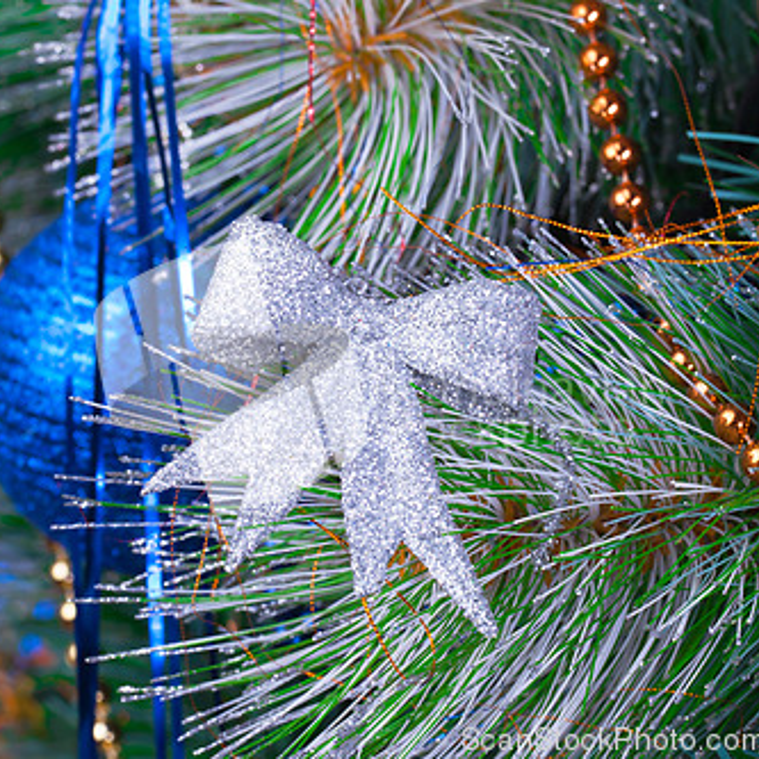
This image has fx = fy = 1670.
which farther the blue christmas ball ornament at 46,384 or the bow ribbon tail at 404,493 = the blue christmas ball ornament
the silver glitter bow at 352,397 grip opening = 0.095 m
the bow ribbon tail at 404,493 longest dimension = 0.062 m
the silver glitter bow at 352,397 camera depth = 0.354 m
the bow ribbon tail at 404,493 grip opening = 0.021 m
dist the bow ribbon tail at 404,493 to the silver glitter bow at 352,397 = 0.023 m
